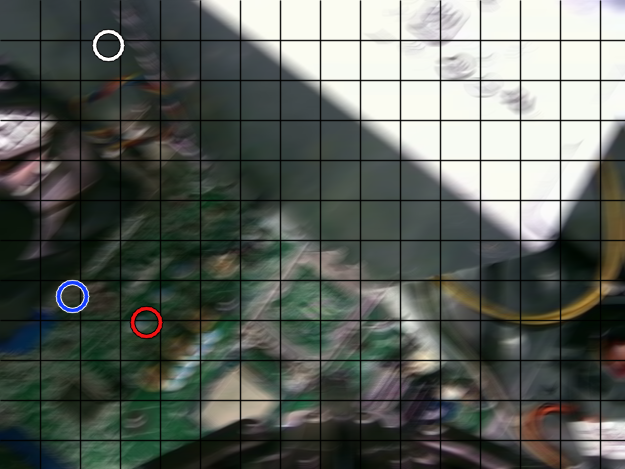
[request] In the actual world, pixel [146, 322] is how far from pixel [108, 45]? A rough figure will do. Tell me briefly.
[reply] The real-world distance between pixel [146, 322] and pixel [108, 45] is approximately 14 centimeters.
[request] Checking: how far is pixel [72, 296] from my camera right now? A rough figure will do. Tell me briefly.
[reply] From the lens, pixel [72, 296] is about 21 centimeters away.
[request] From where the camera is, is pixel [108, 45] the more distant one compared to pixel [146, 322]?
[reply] no
